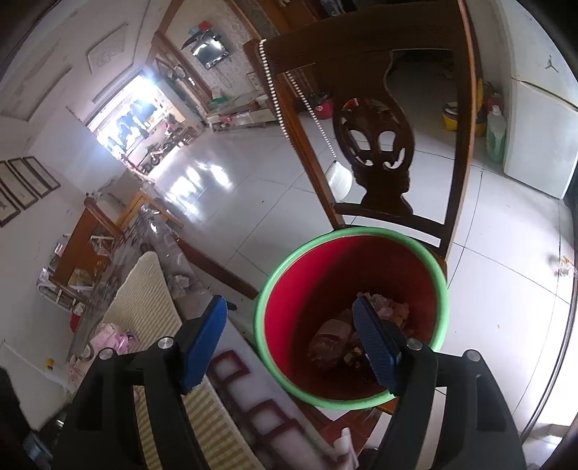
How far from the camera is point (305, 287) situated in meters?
0.371

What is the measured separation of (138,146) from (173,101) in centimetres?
131.4

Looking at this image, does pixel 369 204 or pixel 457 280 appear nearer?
pixel 369 204

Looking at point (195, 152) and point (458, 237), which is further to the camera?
point (195, 152)

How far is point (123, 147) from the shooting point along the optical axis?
11.838ft

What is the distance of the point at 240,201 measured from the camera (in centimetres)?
179.1

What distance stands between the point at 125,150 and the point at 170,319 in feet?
17.691

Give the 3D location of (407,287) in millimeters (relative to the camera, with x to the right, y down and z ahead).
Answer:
(192, 72, 320)

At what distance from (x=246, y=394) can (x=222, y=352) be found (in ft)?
0.192

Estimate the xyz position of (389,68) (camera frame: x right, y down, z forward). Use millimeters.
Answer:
(157, -275, 240)

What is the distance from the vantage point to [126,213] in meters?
1.730

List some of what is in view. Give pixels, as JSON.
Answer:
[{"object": "white cabinet", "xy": [538, 144]}]

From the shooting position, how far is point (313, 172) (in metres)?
0.525

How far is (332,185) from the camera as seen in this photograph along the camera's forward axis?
600mm

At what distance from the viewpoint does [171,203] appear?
2695mm

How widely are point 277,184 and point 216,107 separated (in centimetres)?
269.0

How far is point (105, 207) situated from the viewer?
7.416ft

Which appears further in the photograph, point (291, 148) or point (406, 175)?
point (291, 148)
